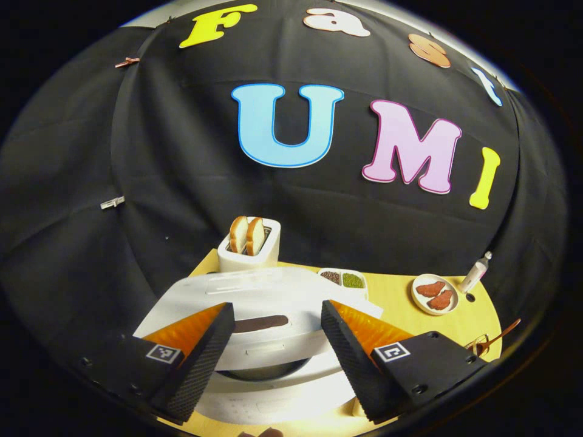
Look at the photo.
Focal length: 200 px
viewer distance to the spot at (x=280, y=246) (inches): 26.4
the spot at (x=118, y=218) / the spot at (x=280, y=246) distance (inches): 25.8
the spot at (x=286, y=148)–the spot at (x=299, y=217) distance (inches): 9.7
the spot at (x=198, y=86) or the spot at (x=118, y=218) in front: spot at (x=198, y=86)
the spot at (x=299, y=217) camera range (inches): 24.3
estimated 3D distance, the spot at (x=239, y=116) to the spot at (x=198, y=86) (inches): 8.2
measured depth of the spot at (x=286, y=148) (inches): 20.8
